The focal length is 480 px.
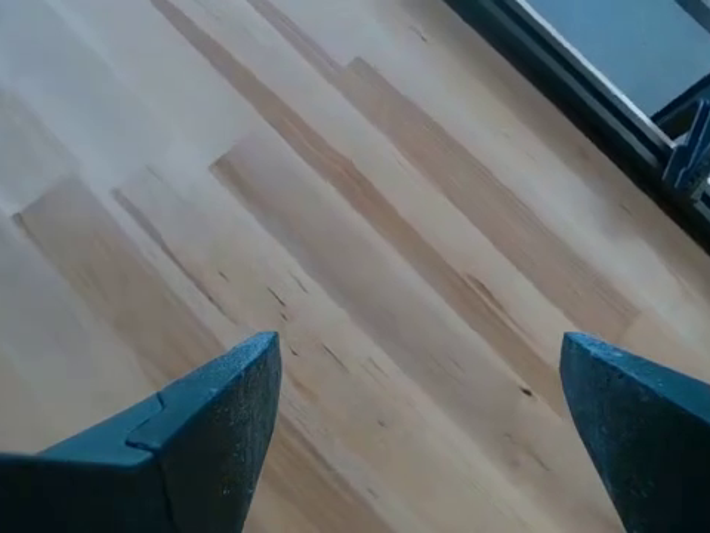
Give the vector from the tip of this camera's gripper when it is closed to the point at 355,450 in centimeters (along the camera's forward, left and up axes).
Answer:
(13.4, 1.6, -7.4)

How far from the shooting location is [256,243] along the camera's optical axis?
0.858 feet

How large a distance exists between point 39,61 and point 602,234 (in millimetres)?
336

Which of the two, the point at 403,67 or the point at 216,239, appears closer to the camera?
the point at 216,239

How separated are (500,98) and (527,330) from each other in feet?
0.47

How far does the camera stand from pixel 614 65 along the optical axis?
1.33 meters

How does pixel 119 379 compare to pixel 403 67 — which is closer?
pixel 119 379

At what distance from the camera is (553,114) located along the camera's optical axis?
293mm

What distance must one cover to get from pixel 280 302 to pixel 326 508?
105 mm

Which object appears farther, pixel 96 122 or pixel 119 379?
pixel 96 122

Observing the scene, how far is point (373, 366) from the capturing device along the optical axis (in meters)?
0.25

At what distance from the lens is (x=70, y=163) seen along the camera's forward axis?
0.862 feet

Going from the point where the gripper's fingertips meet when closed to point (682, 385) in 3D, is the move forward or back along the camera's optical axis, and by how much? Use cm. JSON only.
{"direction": "back", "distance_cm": 3.4}

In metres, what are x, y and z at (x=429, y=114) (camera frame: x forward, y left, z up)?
(0.286, -0.045, 0.091)

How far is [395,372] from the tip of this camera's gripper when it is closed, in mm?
149

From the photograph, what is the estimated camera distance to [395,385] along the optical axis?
0.25 metres

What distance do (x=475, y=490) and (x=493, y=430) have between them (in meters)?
0.03

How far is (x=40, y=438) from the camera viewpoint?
23.3 cm

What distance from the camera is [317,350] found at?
252 millimetres

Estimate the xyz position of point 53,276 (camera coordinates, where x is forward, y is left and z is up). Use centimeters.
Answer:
(25.0, 15.1, -0.5)

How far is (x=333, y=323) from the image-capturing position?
25.5cm

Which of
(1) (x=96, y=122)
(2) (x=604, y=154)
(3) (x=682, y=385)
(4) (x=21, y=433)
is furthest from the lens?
(2) (x=604, y=154)

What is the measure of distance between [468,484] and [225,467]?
0.652 feet

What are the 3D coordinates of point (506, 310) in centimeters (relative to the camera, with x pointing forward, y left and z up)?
(26.4, -8.5, -2.4)

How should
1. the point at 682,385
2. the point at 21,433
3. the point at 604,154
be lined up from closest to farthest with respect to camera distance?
the point at 682,385 < the point at 21,433 < the point at 604,154

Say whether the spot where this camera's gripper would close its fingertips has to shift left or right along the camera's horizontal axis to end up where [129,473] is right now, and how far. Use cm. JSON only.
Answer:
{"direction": "left", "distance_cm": 4.2}

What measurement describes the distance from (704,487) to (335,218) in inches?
8.67
